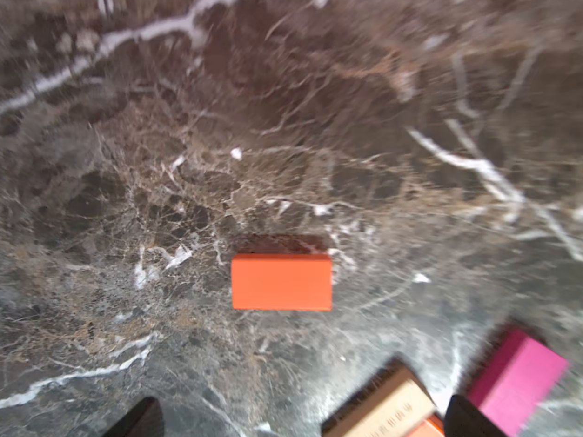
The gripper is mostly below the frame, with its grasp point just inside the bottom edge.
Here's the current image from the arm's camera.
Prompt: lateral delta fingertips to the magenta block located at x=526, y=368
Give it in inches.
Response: 5.3 in to the right

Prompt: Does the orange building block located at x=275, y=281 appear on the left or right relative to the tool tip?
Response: Left

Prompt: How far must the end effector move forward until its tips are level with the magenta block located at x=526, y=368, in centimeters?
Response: About 7.1 cm

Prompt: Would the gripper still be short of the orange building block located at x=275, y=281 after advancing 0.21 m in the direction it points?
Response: No

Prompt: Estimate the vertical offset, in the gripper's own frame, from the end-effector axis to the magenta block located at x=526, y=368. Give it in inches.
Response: 2.5 in down

